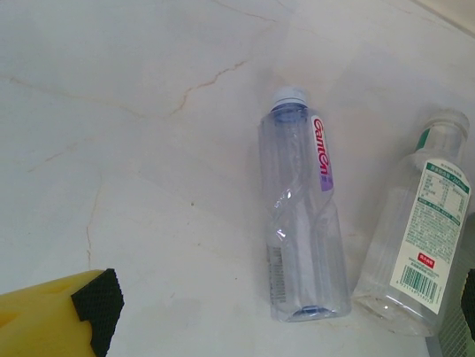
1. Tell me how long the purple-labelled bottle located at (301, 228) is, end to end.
about 17.5 cm
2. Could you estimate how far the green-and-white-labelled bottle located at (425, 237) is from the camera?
about 24.3 cm
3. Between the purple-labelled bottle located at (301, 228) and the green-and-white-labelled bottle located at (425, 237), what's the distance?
about 8.7 cm
